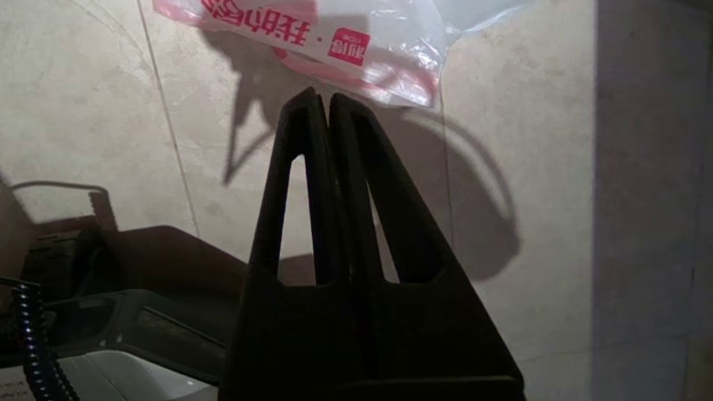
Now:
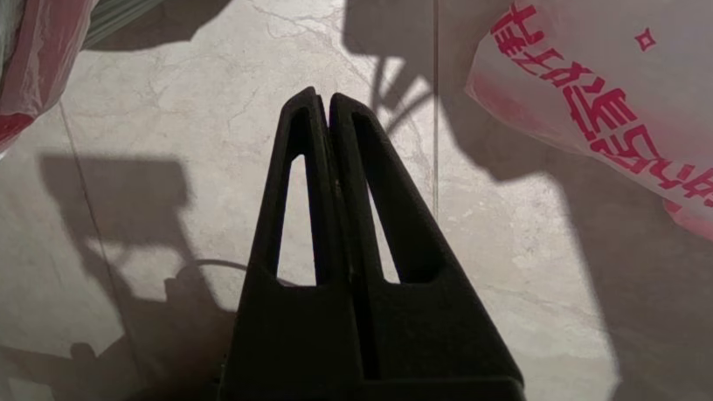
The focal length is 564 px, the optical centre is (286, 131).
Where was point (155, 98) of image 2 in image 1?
out of view
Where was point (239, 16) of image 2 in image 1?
out of view
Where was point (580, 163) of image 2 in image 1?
[236, 47]
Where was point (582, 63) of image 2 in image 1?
out of view
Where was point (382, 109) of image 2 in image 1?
[113, 37]
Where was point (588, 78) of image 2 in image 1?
out of view
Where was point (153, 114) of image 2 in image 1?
out of view
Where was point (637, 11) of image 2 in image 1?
out of view
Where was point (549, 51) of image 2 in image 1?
out of view
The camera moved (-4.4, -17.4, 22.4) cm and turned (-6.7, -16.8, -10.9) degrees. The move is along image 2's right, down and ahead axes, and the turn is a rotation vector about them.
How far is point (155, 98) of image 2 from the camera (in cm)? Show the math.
Match in image 1: out of view, so can't triangulate
Estimated depth ~ 44.2 cm
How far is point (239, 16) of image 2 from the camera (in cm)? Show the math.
Match in image 1: out of view, so can't triangulate
Estimated depth ~ 39.5 cm
